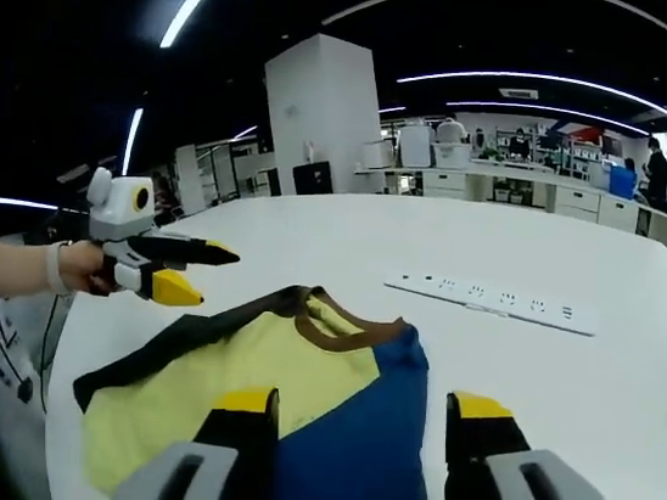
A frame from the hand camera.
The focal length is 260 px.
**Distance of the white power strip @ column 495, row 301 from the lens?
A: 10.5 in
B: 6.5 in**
A

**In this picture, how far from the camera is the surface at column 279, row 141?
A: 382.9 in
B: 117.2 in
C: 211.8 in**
B

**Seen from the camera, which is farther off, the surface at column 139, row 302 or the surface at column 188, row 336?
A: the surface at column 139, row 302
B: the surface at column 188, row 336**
A

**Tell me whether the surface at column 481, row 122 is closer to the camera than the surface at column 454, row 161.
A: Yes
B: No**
B

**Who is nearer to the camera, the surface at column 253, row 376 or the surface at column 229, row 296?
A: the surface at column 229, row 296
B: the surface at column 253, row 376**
B

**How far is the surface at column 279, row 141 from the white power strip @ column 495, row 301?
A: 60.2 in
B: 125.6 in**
B

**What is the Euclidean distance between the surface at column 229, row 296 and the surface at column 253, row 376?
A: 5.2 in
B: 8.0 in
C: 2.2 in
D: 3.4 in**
B

